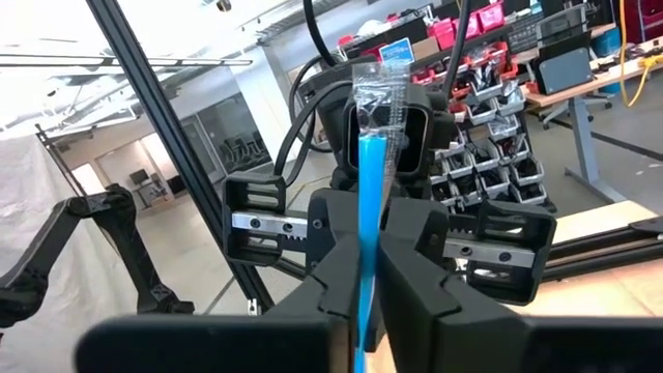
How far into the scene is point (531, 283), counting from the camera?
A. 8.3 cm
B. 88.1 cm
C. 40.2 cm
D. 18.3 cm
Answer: D. 18.3 cm
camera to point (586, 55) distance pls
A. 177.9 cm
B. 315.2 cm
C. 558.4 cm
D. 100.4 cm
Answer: A. 177.9 cm
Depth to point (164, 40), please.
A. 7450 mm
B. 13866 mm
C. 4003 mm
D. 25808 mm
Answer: C. 4003 mm
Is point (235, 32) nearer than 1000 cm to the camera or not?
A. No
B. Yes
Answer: B. Yes
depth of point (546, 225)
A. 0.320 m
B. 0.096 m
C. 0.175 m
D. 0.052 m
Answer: C. 0.175 m
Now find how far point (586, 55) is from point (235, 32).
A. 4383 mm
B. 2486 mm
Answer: A. 4383 mm
